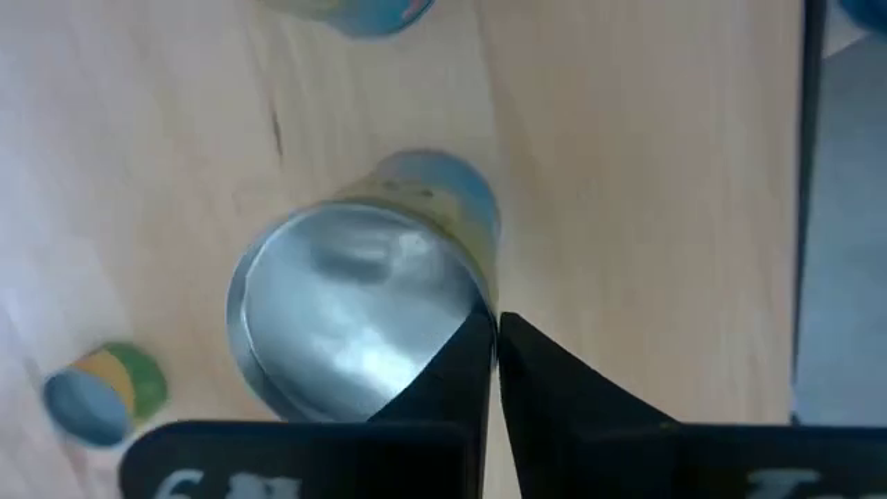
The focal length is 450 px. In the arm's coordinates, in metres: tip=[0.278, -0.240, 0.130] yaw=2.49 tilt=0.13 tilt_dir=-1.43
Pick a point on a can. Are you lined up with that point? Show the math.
Can: pixel (106, 395)
Going straight down, the gripper lands at: (490, 242)
Gap right in the image ~ -0.245 m
Gap up in the image ~ -0.116 m
Image right, in the arm's axes = (cos(yaw), sin(yaw)) = (cos(2.49), sin(2.49)) = (-0.795, 0.606)
Image up, in the arm's axes = (-sin(yaw), cos(yaw)) = (-0.606, -0.795)
Move = gap right * image right + gap up * image up = -0.245 * (-0.795, 0.606) + (-0.116) * (-0.606, -0.795) = (0.265, -0.056) m
New position = tip + move = (0.278, -0.240) + (0.265, -0.056) = (0.543, -0.296) m
Length of the move = sqrt(0.265**2 + (-0.056)**2) = 0.271 m
Lined up (within 0.02 m)? 0.271 >= 0.02, so no
